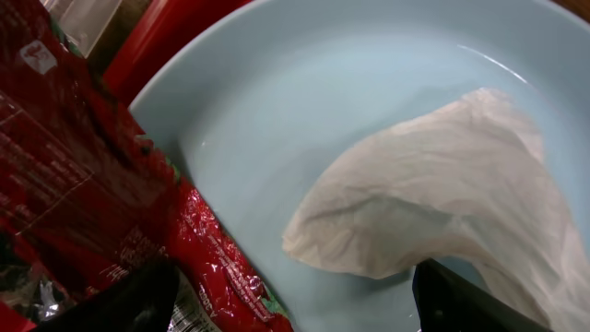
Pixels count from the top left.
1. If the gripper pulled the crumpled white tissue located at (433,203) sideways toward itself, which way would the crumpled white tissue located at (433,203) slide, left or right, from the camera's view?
left
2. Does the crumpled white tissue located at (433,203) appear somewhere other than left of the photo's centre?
yes
